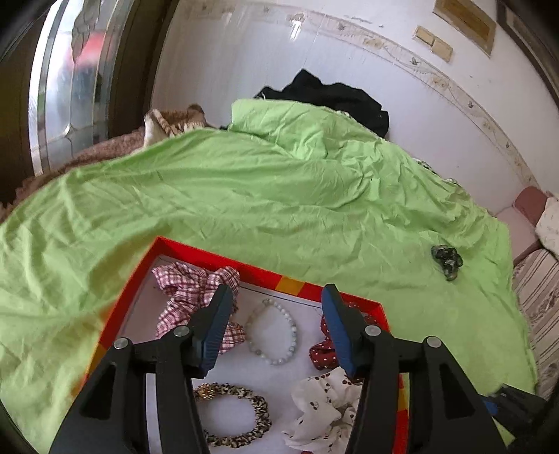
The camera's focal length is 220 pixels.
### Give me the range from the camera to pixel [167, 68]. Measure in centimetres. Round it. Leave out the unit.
64

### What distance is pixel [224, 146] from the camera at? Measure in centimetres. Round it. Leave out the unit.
40

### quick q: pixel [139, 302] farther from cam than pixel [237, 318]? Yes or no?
No.

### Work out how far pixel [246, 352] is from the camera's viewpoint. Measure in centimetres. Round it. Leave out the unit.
16

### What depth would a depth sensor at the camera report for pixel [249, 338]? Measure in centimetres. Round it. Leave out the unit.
17

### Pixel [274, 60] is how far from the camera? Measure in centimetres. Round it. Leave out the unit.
61

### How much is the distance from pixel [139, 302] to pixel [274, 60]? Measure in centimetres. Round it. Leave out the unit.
85

